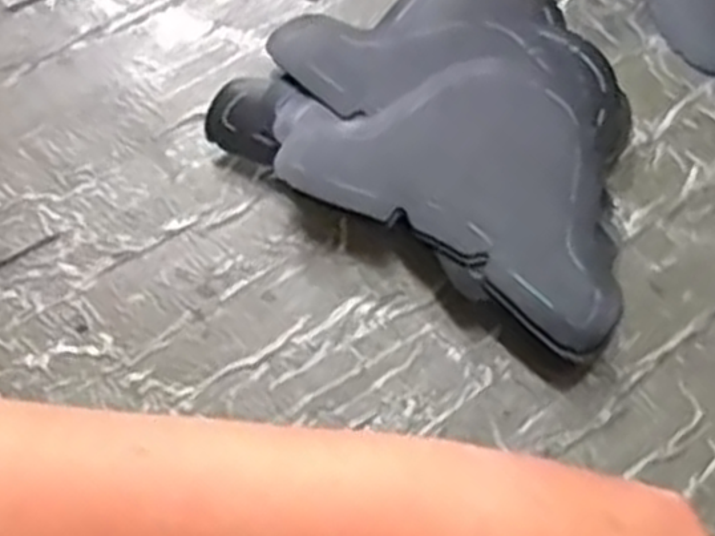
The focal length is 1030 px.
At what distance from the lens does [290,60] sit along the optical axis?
1.346 feet

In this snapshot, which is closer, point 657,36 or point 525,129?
point 525,129

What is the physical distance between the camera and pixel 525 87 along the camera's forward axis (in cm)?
39.4

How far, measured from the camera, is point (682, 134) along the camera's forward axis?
425 millimetres

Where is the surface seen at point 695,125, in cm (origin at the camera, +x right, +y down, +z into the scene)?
(14.4, -6.0, 42.7)

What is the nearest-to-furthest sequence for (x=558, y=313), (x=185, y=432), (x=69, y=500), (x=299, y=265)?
(x=69, y=500) → (x=185, y=432) → (x=558, y=313) → (x=299, y=265)

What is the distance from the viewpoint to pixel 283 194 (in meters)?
0.419

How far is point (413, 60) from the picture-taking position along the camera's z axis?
0.410m

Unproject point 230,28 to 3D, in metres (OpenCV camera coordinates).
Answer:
(-0.055, -0.104, 0.448)

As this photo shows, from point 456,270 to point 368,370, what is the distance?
50mm

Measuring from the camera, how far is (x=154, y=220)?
1.355 feet

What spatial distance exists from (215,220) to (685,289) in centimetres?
18.8

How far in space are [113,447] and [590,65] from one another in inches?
9.70

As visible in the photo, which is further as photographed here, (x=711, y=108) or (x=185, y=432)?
(x=711, y=108)

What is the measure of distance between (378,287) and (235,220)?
0.208 ft

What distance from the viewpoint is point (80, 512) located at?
260mm

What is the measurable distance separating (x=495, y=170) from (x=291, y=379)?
108 millimetres

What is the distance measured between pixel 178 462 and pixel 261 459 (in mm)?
21

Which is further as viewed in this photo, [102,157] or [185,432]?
[102,157]

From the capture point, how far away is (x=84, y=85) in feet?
1.431

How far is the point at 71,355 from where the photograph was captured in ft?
1.281

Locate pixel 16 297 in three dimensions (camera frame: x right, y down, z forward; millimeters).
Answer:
(-128, 11, 399)

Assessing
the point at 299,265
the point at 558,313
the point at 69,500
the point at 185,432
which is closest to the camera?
the point at 69,500
